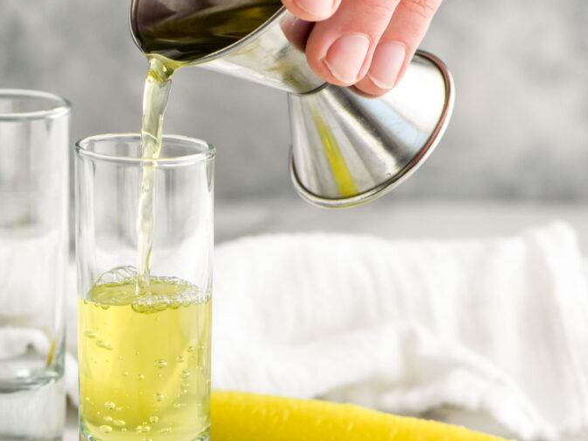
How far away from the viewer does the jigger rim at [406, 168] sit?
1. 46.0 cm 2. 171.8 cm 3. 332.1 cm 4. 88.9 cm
1
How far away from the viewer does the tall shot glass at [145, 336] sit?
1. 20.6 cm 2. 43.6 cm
2
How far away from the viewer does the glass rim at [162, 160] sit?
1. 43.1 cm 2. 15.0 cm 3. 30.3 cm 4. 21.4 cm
1
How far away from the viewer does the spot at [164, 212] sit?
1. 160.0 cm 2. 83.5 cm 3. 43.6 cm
3
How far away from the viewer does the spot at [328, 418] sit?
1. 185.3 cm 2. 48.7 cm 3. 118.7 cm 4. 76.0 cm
2
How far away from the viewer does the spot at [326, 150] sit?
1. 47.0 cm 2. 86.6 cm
1
